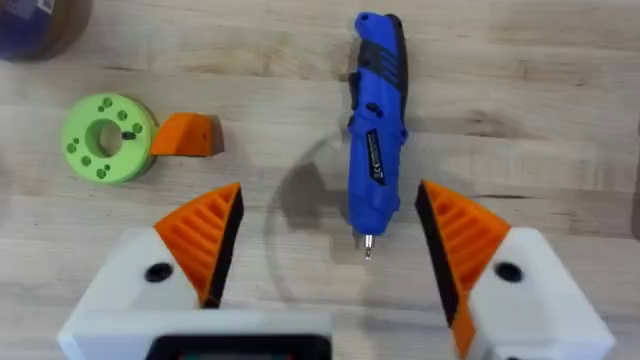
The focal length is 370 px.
> Find out if the screwdriver seen at (377, 120) is farther than 600 mm from the camera
Answer yes or no.
No
> Depth estimate for the green disc seen at (106, 137), please.
Roughly 371 mm
> Estimate depth: point (4, 77).
Roughly 373 mm
> Point (64, 167) is how far from the camera?
Roughly 376 mm
> How far apart, point to point, are the screwdriver seen at (377, 120) and the green disc seen at (106, 137)?
Roughly 273 mm
> How far from the camera would you say point (52, 290) is?
Roughly 382 mm
> What distance separates point (513, 21) from the camera?
Roughly 358 mm
> So how far away from us is point (302, 164) in this picture?
Roughly 369 mm
